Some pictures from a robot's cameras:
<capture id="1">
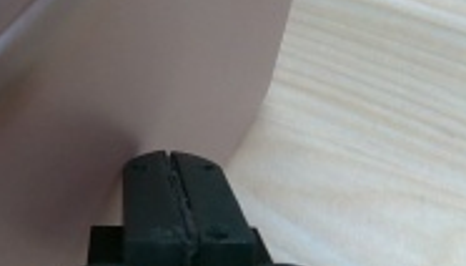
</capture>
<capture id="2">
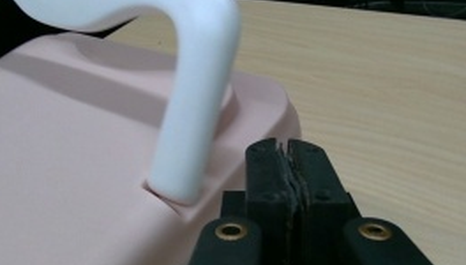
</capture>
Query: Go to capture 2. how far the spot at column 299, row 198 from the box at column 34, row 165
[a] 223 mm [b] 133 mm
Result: b
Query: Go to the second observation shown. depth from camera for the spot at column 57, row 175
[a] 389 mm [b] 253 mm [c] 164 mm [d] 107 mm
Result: c
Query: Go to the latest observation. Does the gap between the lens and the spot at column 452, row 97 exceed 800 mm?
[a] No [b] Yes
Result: a
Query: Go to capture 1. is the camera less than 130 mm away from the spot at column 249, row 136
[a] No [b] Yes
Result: a
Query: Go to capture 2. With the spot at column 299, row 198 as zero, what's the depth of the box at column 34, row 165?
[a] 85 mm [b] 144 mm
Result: a
